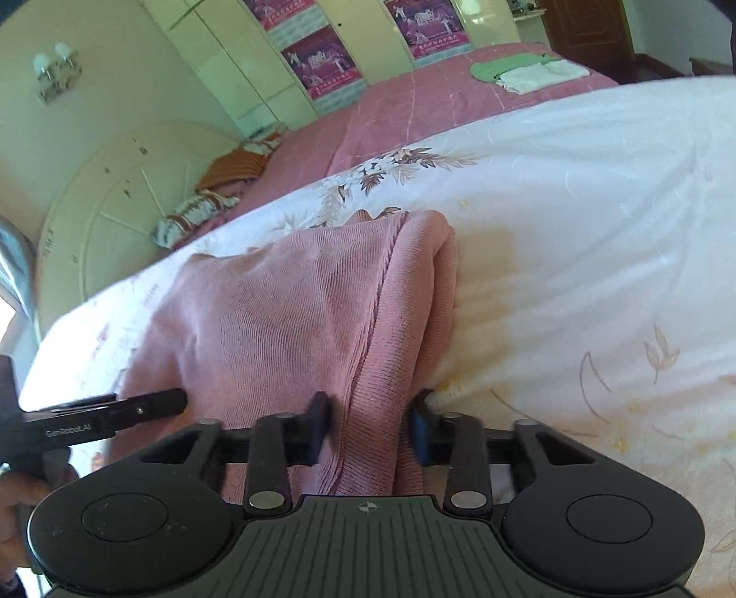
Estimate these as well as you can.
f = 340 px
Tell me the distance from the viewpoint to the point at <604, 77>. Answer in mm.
654 mm
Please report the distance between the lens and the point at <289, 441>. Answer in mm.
92 mm
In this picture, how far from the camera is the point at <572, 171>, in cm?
18.3 cm
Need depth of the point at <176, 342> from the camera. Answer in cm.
19.9 cm
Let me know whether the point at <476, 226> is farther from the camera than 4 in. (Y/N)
Y
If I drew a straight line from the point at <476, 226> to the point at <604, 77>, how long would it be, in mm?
1037 mm
